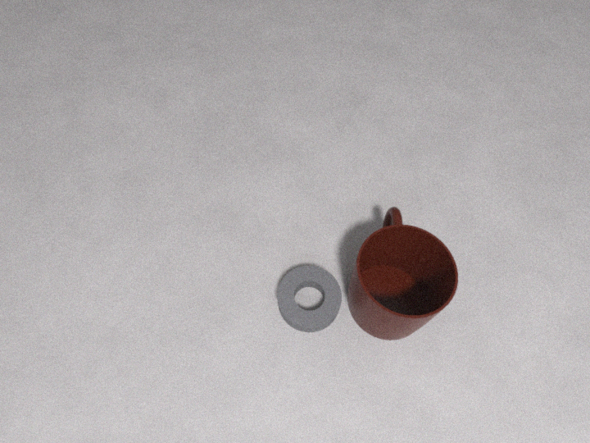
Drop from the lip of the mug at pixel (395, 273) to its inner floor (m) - 0.087 m
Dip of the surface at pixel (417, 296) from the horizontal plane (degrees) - 1°
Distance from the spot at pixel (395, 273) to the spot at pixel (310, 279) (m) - 0.096 m
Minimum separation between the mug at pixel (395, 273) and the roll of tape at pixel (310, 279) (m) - 0.007 m
